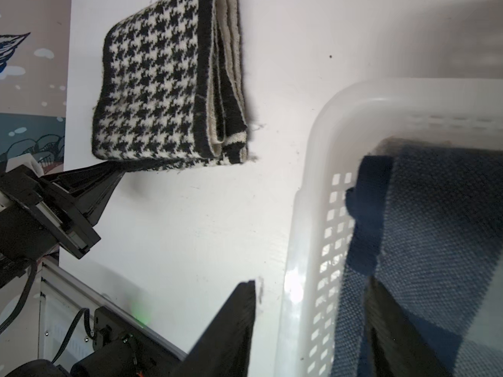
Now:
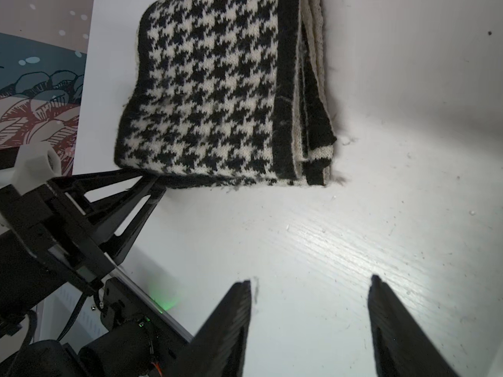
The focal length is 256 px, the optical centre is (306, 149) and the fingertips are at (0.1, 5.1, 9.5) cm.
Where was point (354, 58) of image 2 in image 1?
[259, 63]
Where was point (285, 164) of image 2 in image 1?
[203, 145]
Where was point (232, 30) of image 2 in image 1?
[169, 46]
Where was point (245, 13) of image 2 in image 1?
[177, 33]
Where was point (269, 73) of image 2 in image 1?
[192, 78]
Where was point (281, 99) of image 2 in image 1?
[198, 96]
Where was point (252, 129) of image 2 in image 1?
[180, 120]
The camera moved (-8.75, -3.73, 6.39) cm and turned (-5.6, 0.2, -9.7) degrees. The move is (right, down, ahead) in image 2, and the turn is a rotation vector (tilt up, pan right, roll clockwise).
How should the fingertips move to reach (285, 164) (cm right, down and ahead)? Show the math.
Match in image 1: (203, 145)
Lens distortion: small
Without the rotation = (203, 145) rotated by (5.6, -0.2, 9.7) degrees = (205, 102)
Parallax in x = 205 - 285 = -80 px
Pixels from centre = 205 - 306 = -101 px
Depth = (focal length * move right - pixels from centre * move ahead) / parallax = (256 * (-8.75) - (-101) * 6.39) / (-80) = (-2240 - (-645.39)) / (-80) = -1594.61 / (-80) = 19.9 cm
Right of the camera = (x - centre x) * depth / focal length = (285 - 306) * 19.9 / 256 = -1.6 cm
Down from the camera = (y - centre y) * depth / focal length = (164 - 149) * 19.9 / 256 = 1.2 cm
Offset = (right, down, depth) - fingertips = (-1.6, 1.2, 19.9) - (0.1, 5.1, 9.5) = (-1.7, -3.9, 10.4) cm
Between the fingers? no
